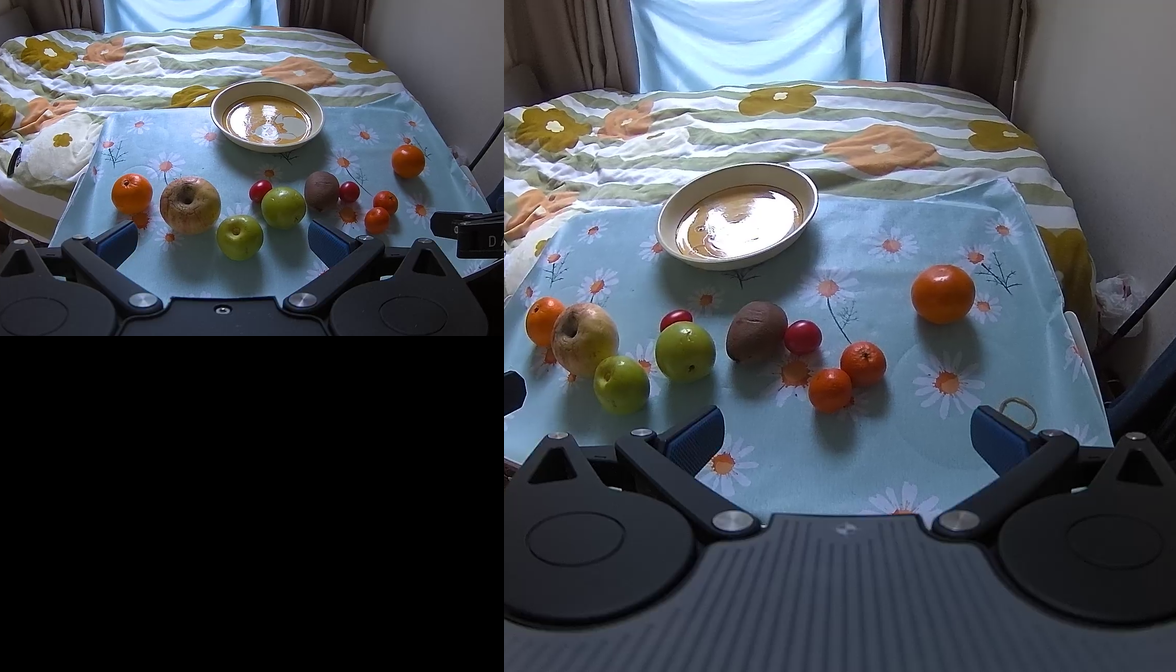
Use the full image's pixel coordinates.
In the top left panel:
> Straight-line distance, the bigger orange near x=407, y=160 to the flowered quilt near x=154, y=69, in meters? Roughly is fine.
0.98
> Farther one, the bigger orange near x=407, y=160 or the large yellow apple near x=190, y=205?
bigger orange
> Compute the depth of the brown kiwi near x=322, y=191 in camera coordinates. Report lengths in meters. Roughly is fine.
0.34
